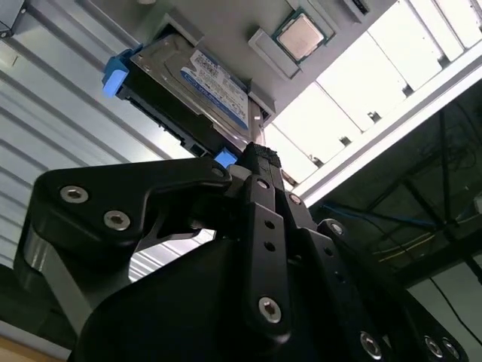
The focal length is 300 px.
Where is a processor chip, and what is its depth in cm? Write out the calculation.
Location: (300, 37)
Edge pixels: (287, 23), (312, 50)
Size in pixels = √((312 - 287)² + (50 - 23)²) = 37 px
Actual size ≈ 3.3 cm
Distance from the camera = focal length × actual size / size in pixels = 300 × 3.3 / 37 = 26.8 cm
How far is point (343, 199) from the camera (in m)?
1.36
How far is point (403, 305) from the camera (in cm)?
8.7
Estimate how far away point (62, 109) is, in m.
0.33
